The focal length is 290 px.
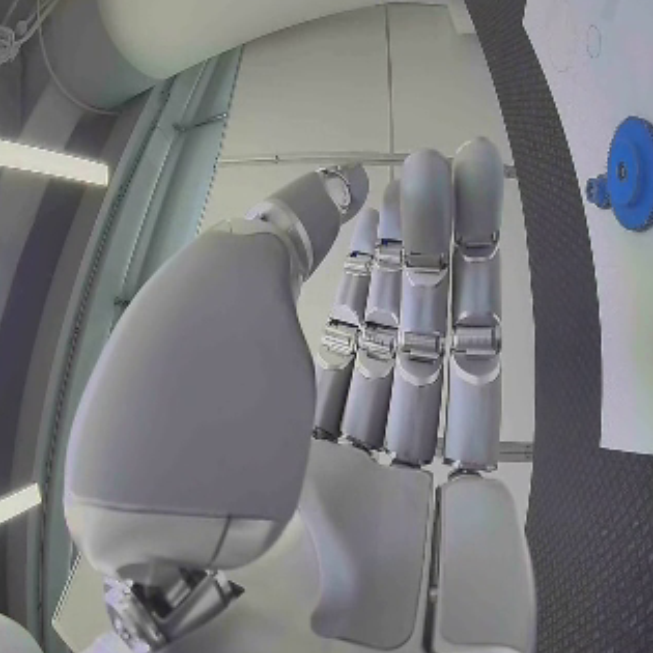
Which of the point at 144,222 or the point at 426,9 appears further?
the point at 144,222

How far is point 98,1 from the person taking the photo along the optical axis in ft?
2.257

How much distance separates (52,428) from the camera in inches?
36.97

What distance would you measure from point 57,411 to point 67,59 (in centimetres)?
162.4

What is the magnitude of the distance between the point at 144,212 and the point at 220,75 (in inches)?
42.06

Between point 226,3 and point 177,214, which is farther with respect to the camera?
point 177,214

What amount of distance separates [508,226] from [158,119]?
85.77 inches

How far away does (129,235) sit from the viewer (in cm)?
141.8

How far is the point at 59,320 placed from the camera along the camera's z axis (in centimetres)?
98.6

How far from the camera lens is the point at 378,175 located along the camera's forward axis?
3.468ft

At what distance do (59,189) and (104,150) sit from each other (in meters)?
0.417

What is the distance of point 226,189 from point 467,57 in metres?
1.297

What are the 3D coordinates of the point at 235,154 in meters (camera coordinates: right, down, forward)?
(-0.444, -0.682, 1.238)

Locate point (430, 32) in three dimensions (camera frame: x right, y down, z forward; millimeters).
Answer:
(587, -1170, 1086)

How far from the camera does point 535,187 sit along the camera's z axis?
292 millimetres

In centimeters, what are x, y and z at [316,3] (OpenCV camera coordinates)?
(-0.3, -119.9, 96.6)

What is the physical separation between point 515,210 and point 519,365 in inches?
18.30

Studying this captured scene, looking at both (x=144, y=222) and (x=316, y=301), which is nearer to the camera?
(x=316, y=301)

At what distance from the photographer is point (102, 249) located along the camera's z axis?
1.235m

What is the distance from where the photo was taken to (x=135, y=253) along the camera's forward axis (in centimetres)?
147.2

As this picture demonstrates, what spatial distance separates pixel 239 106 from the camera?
50.88 inches
